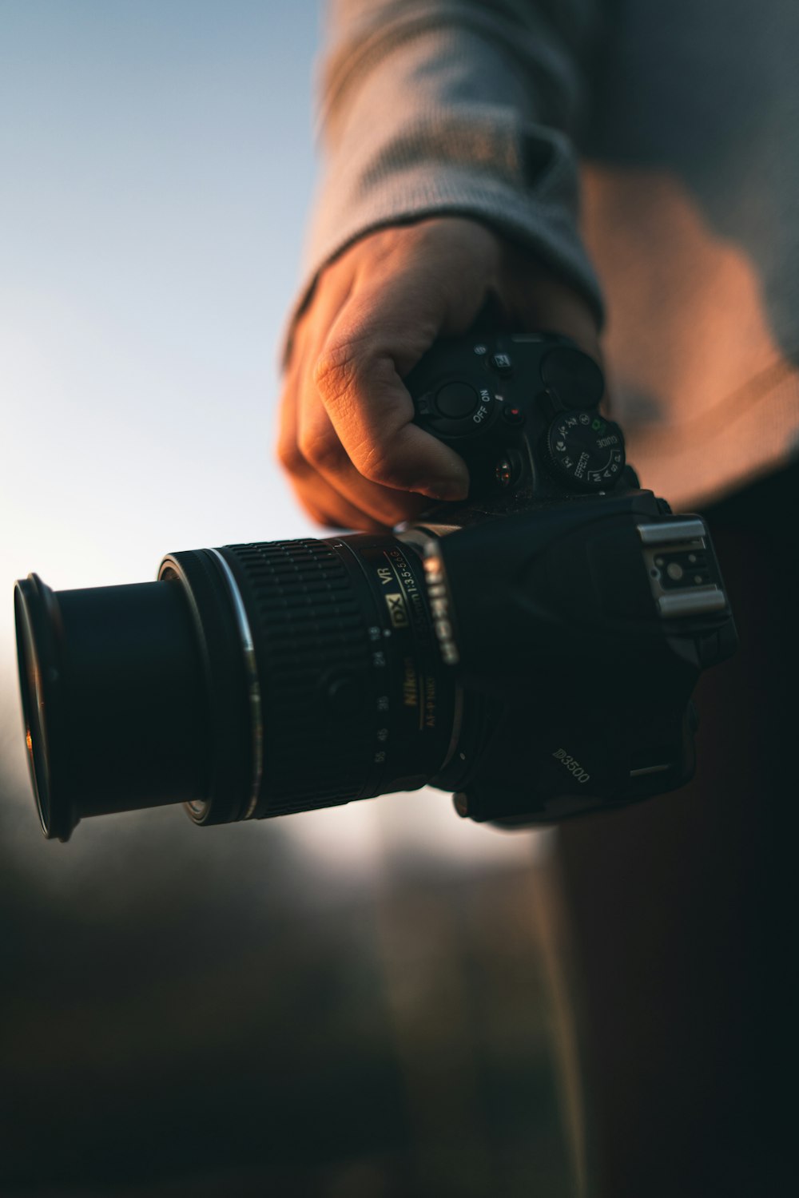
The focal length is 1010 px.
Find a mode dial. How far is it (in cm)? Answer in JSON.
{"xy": [585, 450], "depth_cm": 24.2}
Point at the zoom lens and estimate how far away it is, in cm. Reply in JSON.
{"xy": [234, 682], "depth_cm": 22.0}
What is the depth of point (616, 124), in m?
0.33
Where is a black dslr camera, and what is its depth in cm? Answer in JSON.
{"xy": [403, 632], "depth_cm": 23.5}
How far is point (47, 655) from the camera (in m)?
0.21
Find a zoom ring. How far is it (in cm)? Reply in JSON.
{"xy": [308, 672], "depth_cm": 22.4}
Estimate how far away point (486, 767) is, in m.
0.23
